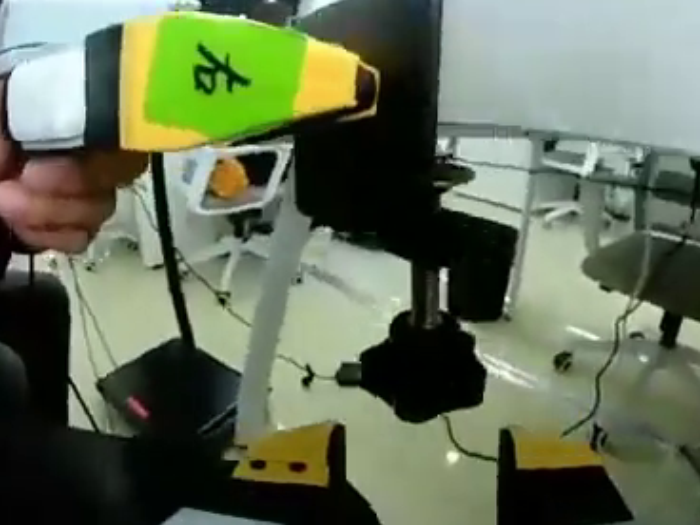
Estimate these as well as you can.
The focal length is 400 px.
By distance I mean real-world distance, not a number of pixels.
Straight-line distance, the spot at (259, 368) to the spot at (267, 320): 12.0 centimeters.
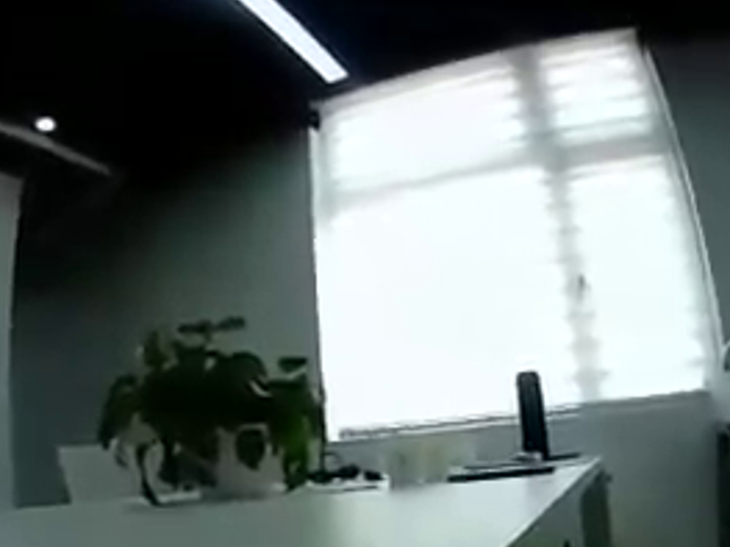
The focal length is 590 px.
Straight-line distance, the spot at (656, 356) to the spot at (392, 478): 167.6 centimeters.
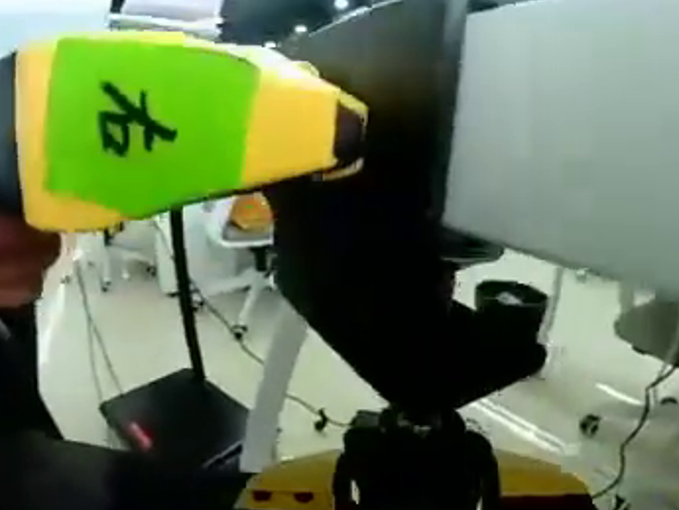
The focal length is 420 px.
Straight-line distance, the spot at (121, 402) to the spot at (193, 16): 95.2 centimeters.
